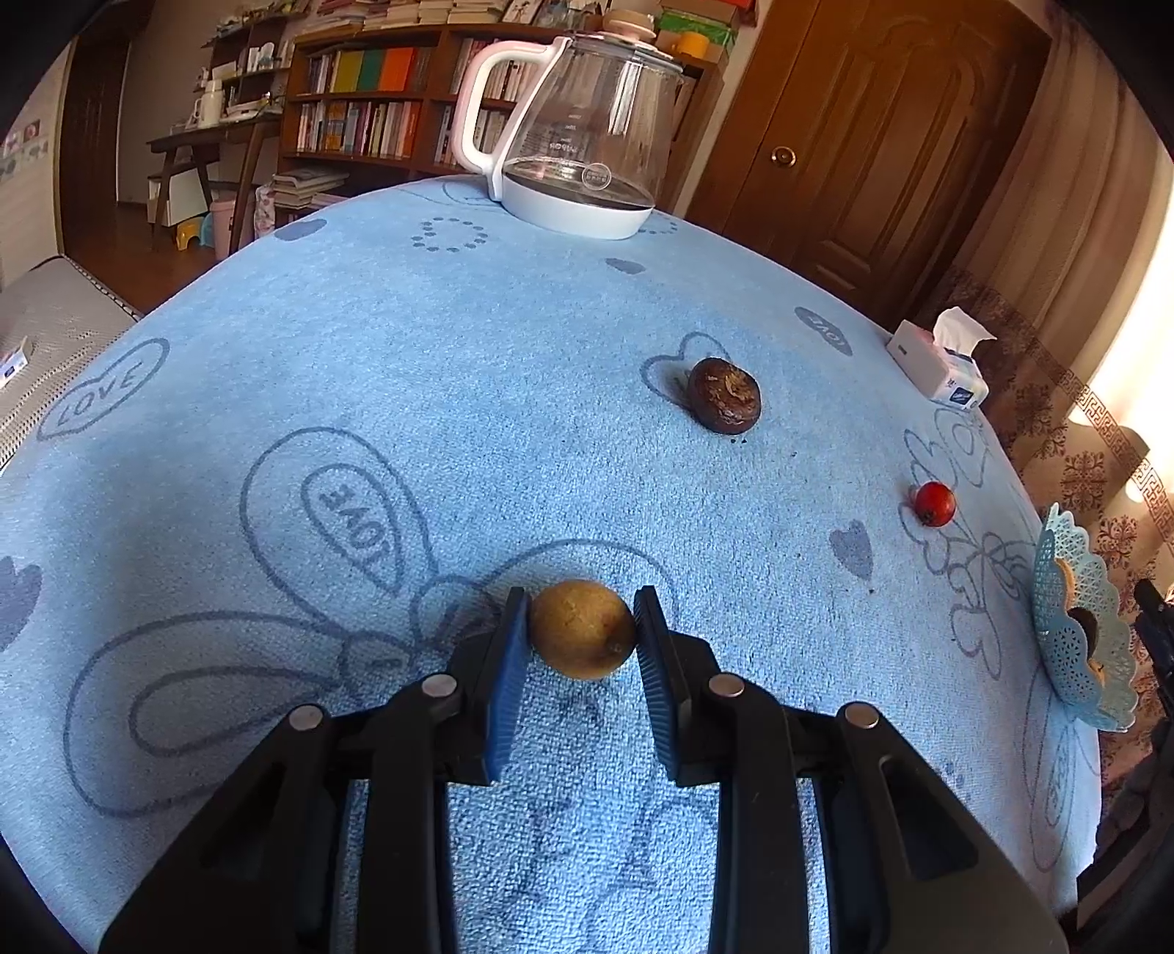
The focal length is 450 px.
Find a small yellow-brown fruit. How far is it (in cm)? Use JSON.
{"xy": [580, 627], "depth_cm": 10.5}
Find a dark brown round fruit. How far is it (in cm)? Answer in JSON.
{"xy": [723, 395], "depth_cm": 20.3}
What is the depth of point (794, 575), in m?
0.167
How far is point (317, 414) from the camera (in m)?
0.145
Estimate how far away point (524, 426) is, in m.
0.175
